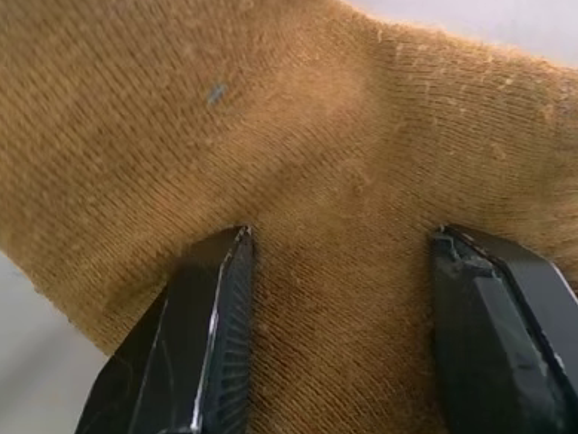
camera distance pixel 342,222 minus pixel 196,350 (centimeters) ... 3
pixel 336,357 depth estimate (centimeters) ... 9
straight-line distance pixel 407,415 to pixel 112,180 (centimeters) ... 6
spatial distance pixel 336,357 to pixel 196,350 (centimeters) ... 3
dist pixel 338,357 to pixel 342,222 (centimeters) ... 2
